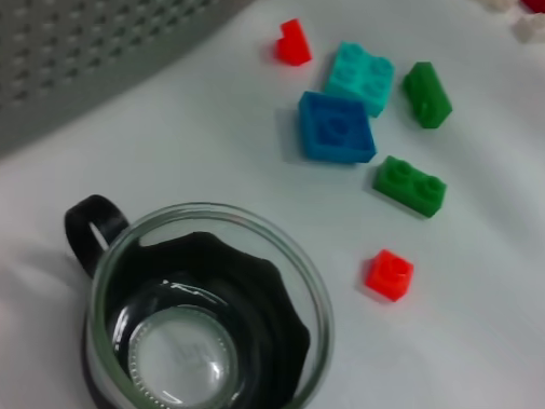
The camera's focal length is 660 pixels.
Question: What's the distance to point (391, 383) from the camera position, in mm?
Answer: 258 millimeters

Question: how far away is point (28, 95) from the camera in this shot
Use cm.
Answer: 22.2 centimeters

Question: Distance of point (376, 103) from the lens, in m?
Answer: 0.327 meters

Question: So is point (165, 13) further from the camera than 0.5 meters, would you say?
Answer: No

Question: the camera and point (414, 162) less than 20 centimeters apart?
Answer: No

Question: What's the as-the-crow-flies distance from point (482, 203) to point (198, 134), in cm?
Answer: 14.5 centimeters

